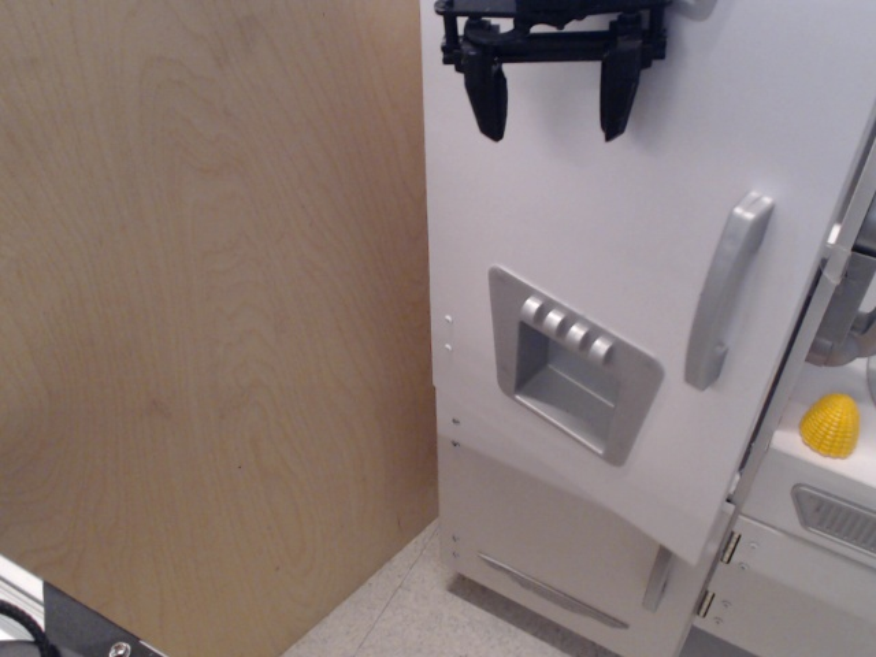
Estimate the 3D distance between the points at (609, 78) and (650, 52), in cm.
2.1
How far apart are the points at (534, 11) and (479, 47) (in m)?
0.029
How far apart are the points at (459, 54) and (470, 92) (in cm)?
1.8
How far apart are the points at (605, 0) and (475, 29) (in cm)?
5.8
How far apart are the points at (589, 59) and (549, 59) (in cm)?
1.8
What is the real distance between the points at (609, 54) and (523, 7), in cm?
4.3
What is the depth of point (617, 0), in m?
0.356
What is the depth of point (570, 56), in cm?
37.7
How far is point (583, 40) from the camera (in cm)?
37.2
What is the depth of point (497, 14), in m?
0.362
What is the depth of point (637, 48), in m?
0.360
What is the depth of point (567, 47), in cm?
37.4
